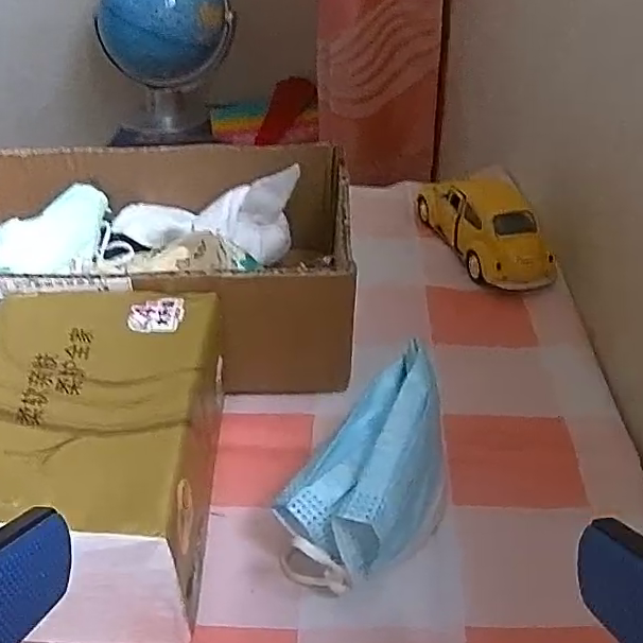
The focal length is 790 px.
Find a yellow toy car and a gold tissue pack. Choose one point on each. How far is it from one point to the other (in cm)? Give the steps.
Yellow toy car: pixel (493, 231), depth ≈ 43.0 cm
Gold tissue pack: pixel (80, 428), depth ≈ 24.3 cm
Offset in the image plane ≈ 19.1 cm
Depth offset = 43.0 − 24.3 = 18.7 cm
Distance = √(offset in the image plane² + depth offset²) = √(19.1² + 18.7²) = 26.7 cm
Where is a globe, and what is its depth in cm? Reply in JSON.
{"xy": [164, 35], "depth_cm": 105.8}
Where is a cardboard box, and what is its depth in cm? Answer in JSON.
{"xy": [292, 322], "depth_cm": 33.2}
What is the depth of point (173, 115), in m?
1.199
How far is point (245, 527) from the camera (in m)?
0.290
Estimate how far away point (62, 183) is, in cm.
43.0
